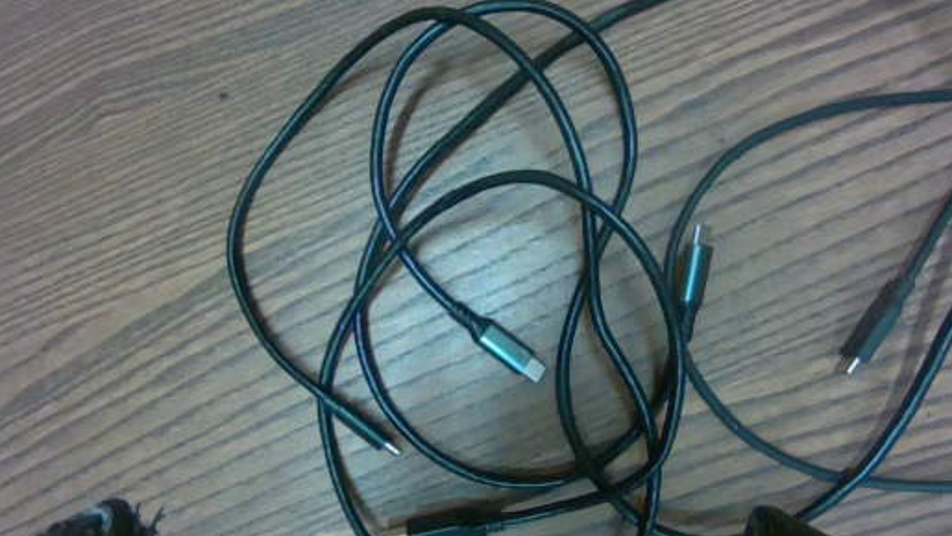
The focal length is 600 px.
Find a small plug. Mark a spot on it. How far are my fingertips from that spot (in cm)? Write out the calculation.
Where the fingertips would meet: at (449, 535), depth ≈ 9.5 cm
Small plug: at (877, 320), depth ≈ 21.7 cm
Forward = object depth - fingertip depth = 21.7 - 9.5 = 12.2 cm
Right of the fingertips ≈ 15.6 cm
Down from the fingertips ≈ -3.3 cm
Distance = sqrt(forward^2 + right^2 + down^2) = sqrt(12.2^2 + 15.6^2 + (-3.3)^2) = 20.1 cm
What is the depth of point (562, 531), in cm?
23.2
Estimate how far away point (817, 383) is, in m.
0.224
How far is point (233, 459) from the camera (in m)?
0.248
